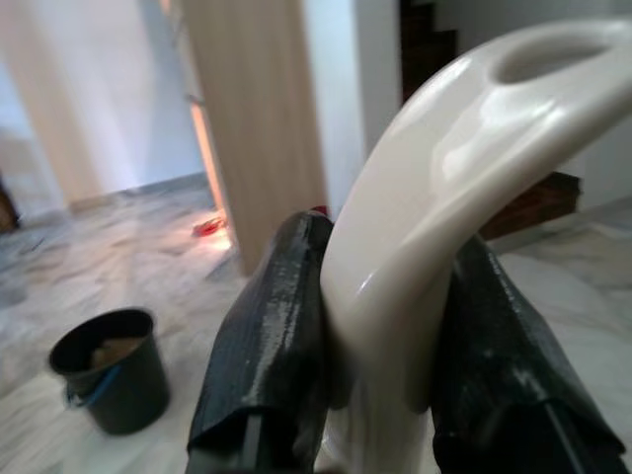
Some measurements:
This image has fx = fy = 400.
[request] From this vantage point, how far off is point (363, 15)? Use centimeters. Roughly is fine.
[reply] 97
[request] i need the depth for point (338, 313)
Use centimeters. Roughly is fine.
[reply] 6
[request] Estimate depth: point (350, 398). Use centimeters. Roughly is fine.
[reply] 7
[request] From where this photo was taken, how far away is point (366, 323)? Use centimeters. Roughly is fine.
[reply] 6
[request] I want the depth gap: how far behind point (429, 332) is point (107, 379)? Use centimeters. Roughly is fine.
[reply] 81
